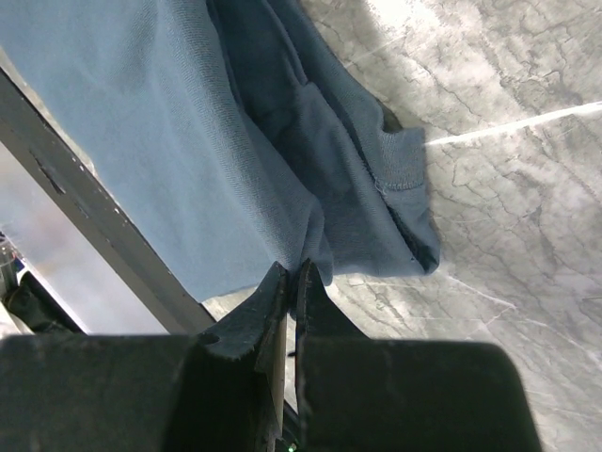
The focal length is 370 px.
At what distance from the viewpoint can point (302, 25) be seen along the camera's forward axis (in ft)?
0.50

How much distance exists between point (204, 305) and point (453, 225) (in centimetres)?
26.6

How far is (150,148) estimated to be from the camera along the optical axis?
0.704 feet

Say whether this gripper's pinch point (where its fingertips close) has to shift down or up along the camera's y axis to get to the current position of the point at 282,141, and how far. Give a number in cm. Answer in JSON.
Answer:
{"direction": "up", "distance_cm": 5.7}

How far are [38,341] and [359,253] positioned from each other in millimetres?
155

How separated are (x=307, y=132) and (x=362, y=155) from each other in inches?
1.05

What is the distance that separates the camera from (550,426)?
19.3 centimetres

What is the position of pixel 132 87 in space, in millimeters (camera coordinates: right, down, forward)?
(-91, -71, 190)

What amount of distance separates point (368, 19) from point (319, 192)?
75mm

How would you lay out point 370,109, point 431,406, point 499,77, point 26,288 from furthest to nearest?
point 26,288
point 370,109
point 499,77
point 431,406

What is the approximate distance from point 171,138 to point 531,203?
17.3cm

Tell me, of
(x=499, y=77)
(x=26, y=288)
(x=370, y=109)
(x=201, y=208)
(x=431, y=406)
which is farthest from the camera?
(x=26, y=288)

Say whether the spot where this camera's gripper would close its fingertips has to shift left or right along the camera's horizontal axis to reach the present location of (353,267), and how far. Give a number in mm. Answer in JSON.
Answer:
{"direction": "right", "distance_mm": 28}

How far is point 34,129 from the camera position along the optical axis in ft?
1.21

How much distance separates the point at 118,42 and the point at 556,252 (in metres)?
0.21

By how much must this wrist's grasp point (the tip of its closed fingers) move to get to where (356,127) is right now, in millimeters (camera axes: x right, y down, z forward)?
(25, -59, 6)

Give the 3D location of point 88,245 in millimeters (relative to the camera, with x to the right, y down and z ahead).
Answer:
(-270, 26, 451)

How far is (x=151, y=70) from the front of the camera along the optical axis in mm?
171

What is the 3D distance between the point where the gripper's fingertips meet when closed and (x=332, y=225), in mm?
40

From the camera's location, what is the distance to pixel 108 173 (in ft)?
0.79

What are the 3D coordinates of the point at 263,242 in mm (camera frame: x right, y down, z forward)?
(-17, 7, 138)

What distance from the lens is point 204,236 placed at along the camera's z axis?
233mm

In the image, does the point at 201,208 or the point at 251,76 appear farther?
the point at 201,208

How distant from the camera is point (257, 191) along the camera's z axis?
13.4 centimetres

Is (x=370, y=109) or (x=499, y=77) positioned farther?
(x=370, y=109)

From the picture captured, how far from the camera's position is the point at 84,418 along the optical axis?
1.17 inches
